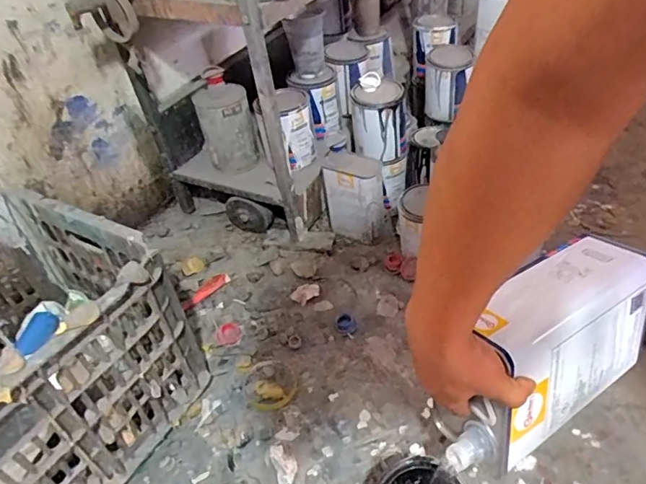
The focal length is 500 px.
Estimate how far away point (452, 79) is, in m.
1.054
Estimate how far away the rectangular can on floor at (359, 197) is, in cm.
97.7
